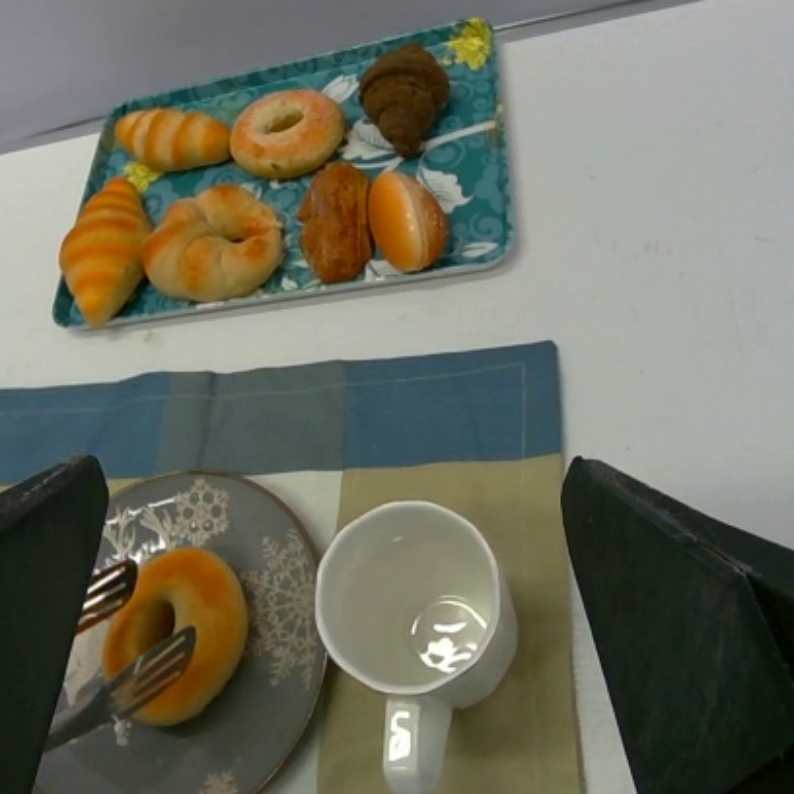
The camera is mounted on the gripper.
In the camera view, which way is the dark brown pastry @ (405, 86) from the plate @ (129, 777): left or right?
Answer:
right
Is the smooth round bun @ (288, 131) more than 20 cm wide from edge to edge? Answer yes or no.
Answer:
no
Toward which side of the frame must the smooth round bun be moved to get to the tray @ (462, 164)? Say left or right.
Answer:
right
